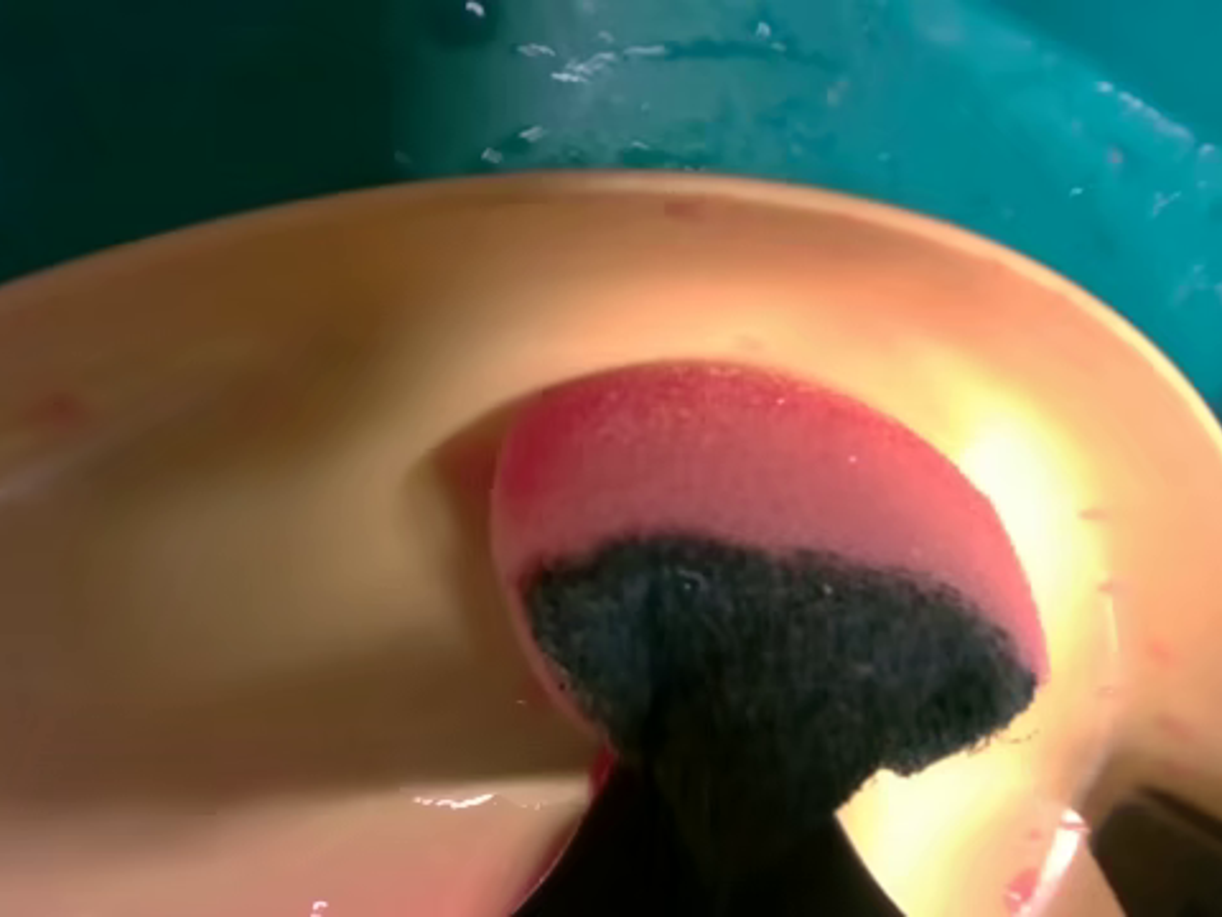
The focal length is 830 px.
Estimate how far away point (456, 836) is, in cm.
10.2
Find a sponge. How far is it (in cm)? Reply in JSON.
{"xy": [752, 551], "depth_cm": 8.0}
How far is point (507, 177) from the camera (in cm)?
7.1
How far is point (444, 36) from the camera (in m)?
0.07
